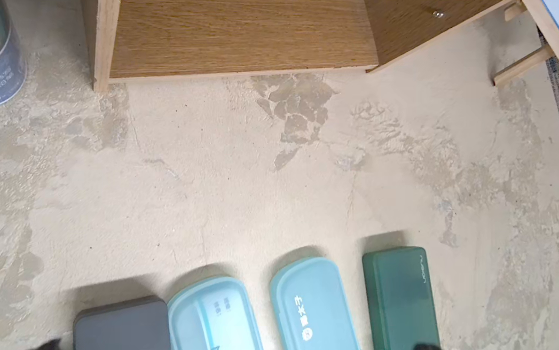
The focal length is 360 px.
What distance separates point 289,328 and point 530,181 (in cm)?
44.7

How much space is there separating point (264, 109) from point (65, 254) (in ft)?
0.717

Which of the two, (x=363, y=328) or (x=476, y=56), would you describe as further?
(x=476, y=56)

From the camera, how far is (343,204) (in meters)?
0.403

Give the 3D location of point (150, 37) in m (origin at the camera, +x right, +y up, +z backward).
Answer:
(-0.113, 0.112, -0.297)

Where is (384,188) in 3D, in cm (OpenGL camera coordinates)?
(11.9, -1.4, -43.4)

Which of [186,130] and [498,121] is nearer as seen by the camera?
[186,130]

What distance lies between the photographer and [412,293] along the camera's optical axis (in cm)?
40.1

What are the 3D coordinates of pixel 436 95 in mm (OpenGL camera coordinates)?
(205, 101, -498)

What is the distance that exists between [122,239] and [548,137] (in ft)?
2.137

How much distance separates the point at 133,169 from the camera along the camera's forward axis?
300mm

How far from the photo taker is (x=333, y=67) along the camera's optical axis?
0.393 m

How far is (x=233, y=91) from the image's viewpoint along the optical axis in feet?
1.164

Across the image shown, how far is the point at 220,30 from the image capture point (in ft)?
1.086

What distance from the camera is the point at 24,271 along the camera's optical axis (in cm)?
25.4

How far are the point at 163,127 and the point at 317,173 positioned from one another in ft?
0.554

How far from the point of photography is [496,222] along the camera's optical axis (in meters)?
0.523

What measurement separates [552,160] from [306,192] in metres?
0.461

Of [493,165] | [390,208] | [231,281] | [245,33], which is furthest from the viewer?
[493,165]

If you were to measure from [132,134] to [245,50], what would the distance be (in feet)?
0.429

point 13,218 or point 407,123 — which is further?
point 407,123

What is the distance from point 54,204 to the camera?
0.268 metres

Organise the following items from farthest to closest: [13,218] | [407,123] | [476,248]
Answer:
[476,248], [407,123], [13,218]
